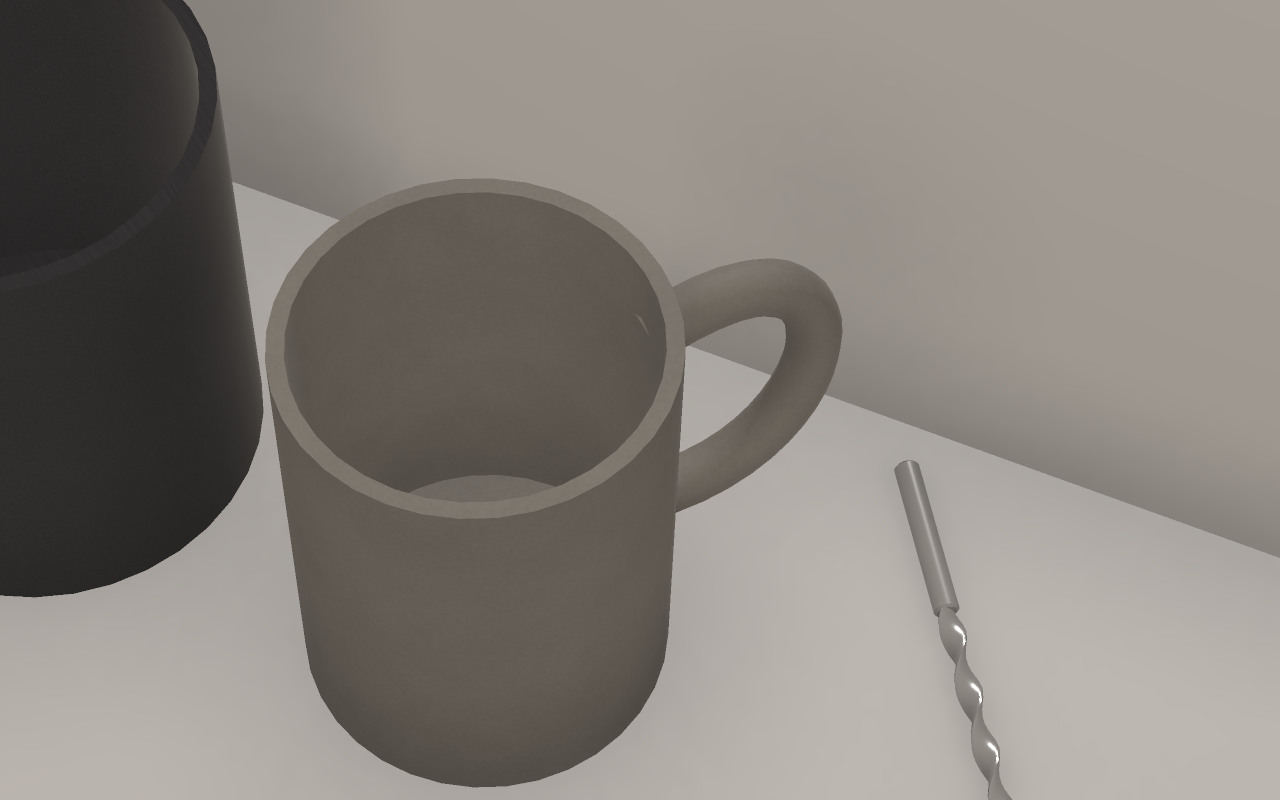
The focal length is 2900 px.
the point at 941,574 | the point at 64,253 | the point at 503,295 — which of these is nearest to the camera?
the point at 503,295

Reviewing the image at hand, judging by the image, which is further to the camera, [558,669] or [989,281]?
[989,281]

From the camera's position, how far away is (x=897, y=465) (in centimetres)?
55.2

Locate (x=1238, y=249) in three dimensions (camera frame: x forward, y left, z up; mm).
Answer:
(484, -100, 25)

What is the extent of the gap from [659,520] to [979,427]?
0.099 meters

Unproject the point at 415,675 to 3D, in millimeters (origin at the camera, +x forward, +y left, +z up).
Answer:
(485, 38, -46)

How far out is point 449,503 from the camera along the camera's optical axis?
0.443 m

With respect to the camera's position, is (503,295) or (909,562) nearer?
(503,295)

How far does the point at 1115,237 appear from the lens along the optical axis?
494mm

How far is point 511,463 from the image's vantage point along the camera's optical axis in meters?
0.544

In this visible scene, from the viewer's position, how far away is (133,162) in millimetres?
548

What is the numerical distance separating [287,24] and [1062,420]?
0.163m

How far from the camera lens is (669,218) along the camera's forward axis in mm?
542

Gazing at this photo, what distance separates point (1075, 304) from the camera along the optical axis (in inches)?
20.19

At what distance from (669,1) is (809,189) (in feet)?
0.152

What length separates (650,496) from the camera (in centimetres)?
46.5

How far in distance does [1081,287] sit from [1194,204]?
0.113 ft
